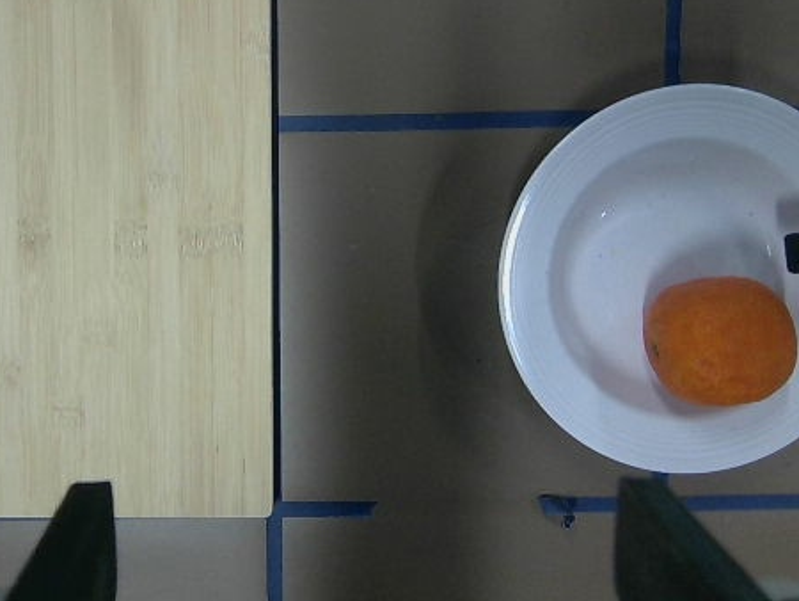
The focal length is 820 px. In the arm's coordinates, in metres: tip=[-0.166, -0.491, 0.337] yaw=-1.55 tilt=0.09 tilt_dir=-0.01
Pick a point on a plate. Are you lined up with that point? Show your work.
Plate: at (686, 180)
Where the gripper would land: (318, 288)
Offset right in the picture ≈ 0.219 m
Offset up in the picture ≈ 0.060 m
Picture right, in the arm's axes = (cos(yaw), sin(yaw)) = (cos(-1.55), sin(-1.55)) = (0.021, -1.000)
Picture up, in the arm's axes = (-sin(yaw), cos(yaw)) = (1.000, 0.021)
Move = offset right * picture right + offset up * picture up = 0.219 * (0.021, -1.000) + 0.060 * (1.000, 0.021) = (0.065, -0.218) m
New position = tip + move = (-0.166, -0.491) + (0.065, -0.218) = (-0.101, -0.709) m
Distance to move = sqrt(0.065^2 + (-0.218)^2) = 0.227 m
Lined up (within 0.02 m)? 0.227 >= 0.02, so no
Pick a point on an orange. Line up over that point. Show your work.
Orange: at (721, 344)
Where the gripper would land: (318, 288)
Offset right in the picture ≈ 0.217 m
Offset up in the picture ≈ -0.029 m
Picture right, in the arm's axes = (cos(yaw), sin(yaw)) = (cos(-1.55), sin(-1.55)) = (0.021, -1.000)
Picture up, in the arm's axes = (-sin(yaw), cos(yaw)) = (1.000, 0.021)
Move = offset right * picture right + offset up * picture up = 0.217 * (0.021, -1.000) + (-0.029) * (1.000, 0.021) = (-0.024, -0.218) m
New position = tip + move = (-0.166, -0.491) + (-0.024, -0.218) = (-0.190, -0.709) m
Distance to move = sqrt((-0.024)^2 + (-0.218)^2) = 0.219 m
Already lined up (within 0.02 m)? 0.219 >= 0.02, so no
